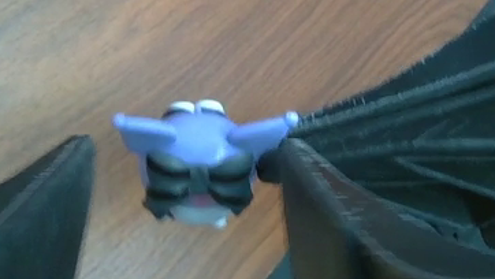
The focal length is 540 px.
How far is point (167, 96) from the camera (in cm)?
32.9
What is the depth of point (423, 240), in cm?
7.9
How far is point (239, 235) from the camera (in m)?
0.332
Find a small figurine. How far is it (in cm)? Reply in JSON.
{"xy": [198, 159], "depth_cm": 14.7}
